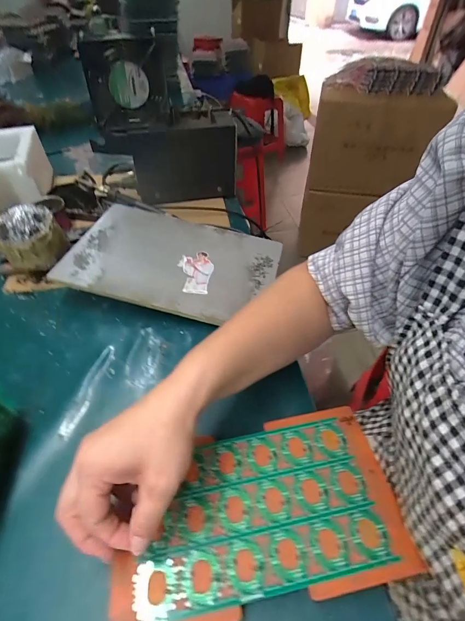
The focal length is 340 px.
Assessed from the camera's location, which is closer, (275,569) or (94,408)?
(275,569)

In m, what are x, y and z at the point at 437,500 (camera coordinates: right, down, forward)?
(0.129, 0.119, 0.213)

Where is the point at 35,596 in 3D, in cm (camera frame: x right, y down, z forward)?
(-15.4, 22.3, 26.3)

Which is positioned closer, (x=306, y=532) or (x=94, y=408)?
(x=306, y=532)

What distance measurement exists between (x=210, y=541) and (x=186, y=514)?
0.029m

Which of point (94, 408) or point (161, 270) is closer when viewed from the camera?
point (94, 408)

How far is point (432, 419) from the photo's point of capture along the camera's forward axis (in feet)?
0.702

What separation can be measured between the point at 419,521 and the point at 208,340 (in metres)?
0.206

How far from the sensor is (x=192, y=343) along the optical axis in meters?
0.431

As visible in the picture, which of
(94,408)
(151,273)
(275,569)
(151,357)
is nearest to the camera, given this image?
(275,569)

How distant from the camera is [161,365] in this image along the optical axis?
16.11 inches

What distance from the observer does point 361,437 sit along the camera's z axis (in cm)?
33.0

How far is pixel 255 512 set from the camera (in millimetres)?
287

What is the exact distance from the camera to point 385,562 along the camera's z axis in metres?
0.260

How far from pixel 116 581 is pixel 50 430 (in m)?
0.165

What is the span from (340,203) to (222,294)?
132.8 centimetres

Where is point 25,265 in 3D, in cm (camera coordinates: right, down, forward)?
(-30.4, -6.6, 49.8)

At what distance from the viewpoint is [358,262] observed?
299 mm

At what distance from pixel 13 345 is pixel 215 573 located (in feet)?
1.191

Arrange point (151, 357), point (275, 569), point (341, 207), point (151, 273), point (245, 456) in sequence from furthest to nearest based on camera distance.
1. point (341, 207)
2. point (151, 273)
3. point (151, 357)
4. point (245, 456)
5. point (275, 569)

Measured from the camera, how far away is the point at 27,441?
0.348 meters

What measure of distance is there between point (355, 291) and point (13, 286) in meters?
0.489

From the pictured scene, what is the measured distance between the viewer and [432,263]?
0.249 meters
